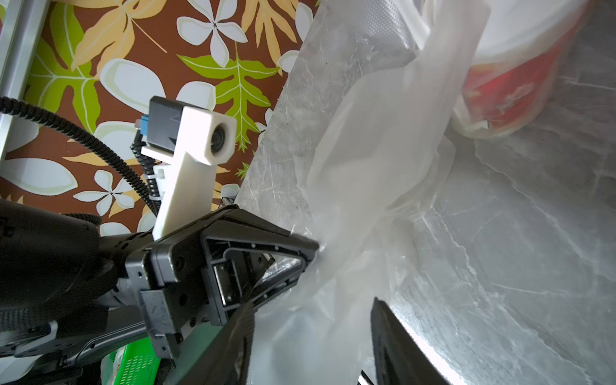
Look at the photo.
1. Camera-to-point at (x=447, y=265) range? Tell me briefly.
Estimated at 0.268 m.
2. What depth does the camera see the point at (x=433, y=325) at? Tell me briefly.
The camera is 0.264 m from the point at (x=433, y=325).
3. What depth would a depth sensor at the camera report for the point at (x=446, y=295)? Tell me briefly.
I'd say 0.263 m.
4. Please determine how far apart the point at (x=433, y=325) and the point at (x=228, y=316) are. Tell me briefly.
Estimated: 0.251 m.
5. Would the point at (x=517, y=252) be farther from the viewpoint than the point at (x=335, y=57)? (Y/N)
N
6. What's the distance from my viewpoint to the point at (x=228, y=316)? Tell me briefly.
0.148 m.
